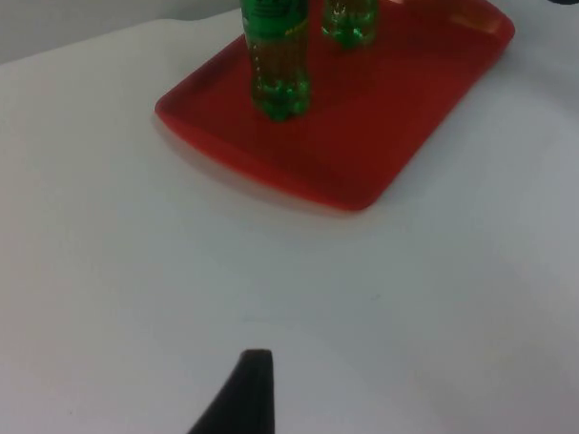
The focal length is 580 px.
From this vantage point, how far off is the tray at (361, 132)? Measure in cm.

Around 58.2 cm.

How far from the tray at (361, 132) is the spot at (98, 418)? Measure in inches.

I get 13.8 in.

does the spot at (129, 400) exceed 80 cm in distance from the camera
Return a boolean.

false

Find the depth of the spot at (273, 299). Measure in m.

0.463 m.

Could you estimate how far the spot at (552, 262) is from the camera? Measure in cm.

About 47.8 cm.

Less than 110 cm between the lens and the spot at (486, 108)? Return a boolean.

true

